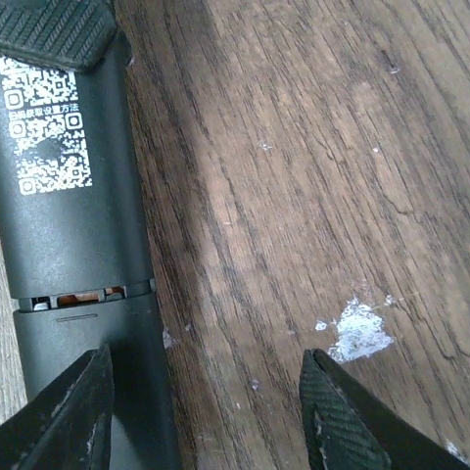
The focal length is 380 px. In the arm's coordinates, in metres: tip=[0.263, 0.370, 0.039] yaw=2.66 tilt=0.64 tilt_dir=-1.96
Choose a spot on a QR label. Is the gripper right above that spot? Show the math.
QR label: at (39, 95)
Spot straight below the gripper: (227, 361)
Offset right in the image ≈ -0.043 m
Offset up in the image ≈ 0.068 m
Image right, in the arm's axes = (cos(yaw), sin(yaw)) = (cos(2.66), sin(2.66)) = (-0.886, 0.463)
Image up, in the arm's axes = (-sin(yaw), cos(yaw)) = (-0.463, -0.886)
Move = offset right × image right + offset up × image up = -0.043 × (-0.886, 0.463) + 0.068 × (-0.463, -0.886) = (0.007, -0.080) m
Target = tip + move = (0.263, 0.370) + (0.007, -0.080) = (0.270, 0.290) m
Length of the move = √(0.007² + (-0.080)²) = 0.080 m
Lined up (within 0.02 m)? 0.080 ≥ 0.02, so no
